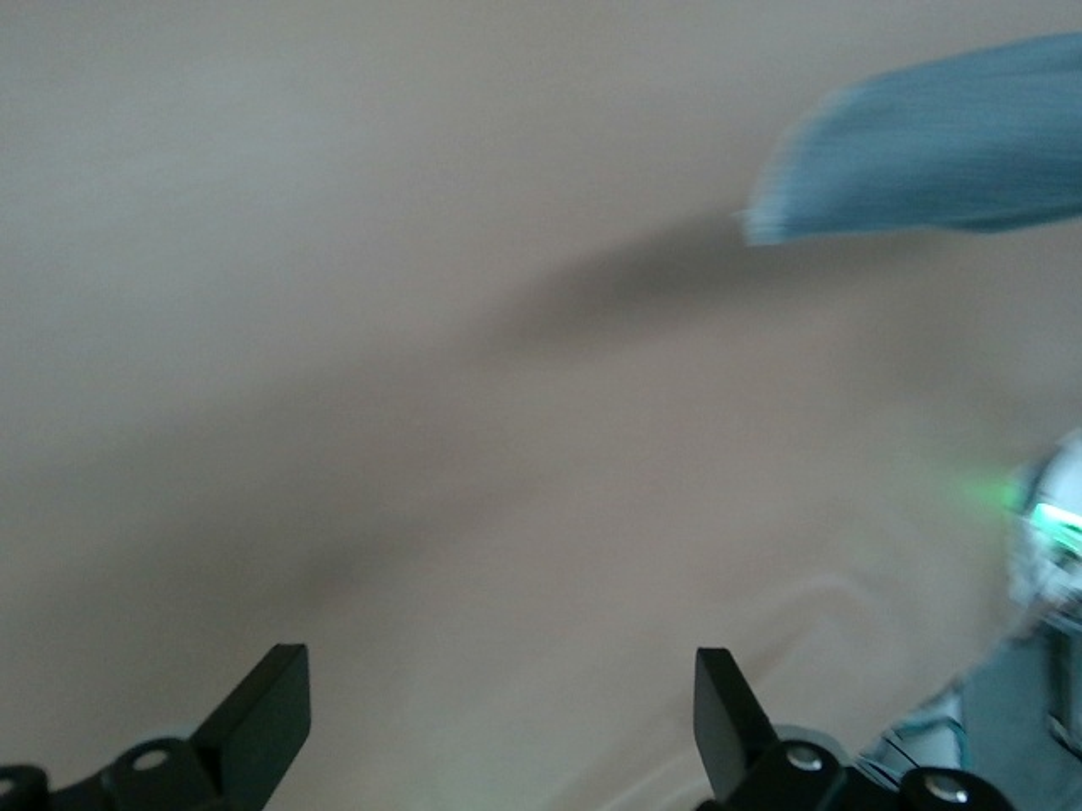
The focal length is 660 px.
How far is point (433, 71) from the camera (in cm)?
47.2
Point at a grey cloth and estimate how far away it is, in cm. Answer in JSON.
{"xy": [964, 142], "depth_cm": 20.5}
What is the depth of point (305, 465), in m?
0.490
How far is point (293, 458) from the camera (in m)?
0.485
